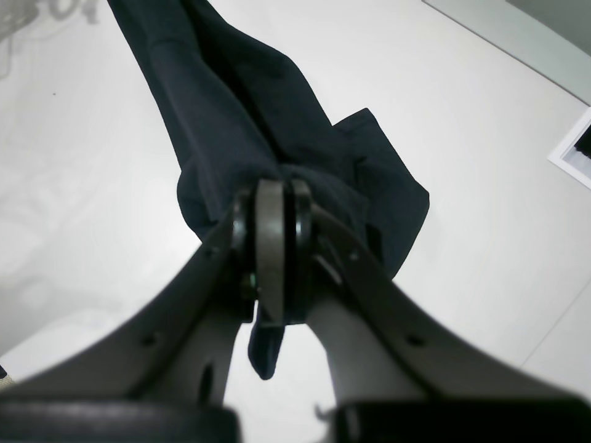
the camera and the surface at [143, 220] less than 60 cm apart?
yes
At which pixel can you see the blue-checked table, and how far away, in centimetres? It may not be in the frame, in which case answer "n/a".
n/a
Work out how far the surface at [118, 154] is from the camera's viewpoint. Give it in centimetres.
about 43.4 cm
